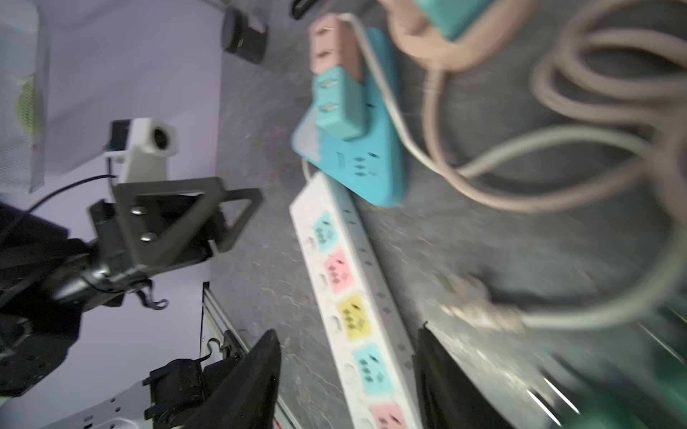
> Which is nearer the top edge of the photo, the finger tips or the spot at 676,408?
the finger tips
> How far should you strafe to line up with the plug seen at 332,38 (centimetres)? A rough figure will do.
left: 1 centimeter
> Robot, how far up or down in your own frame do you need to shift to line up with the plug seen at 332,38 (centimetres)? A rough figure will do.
up: 12 centimeters
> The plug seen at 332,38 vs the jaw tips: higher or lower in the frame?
higher
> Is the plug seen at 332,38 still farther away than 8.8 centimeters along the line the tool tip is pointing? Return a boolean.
true
